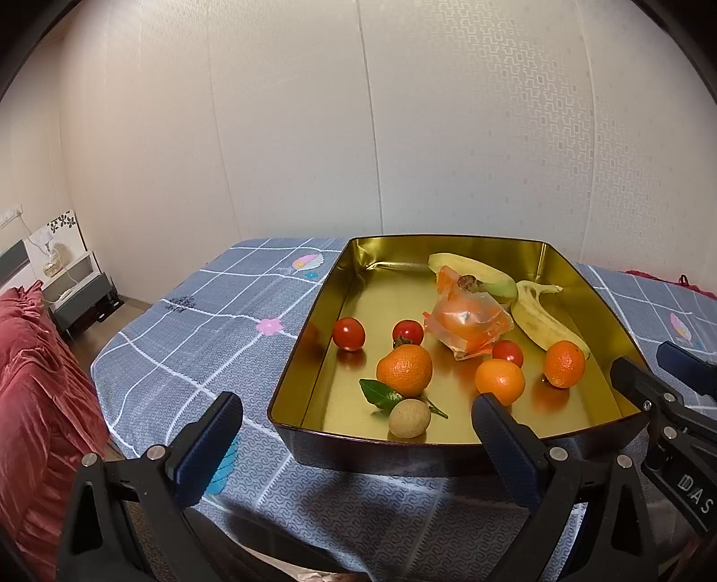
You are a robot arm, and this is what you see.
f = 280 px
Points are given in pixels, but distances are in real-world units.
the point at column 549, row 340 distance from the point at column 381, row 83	45.5 centimeters.
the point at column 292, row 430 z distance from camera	13.3 centimeters.
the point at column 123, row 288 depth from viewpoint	127.3 centimeters.
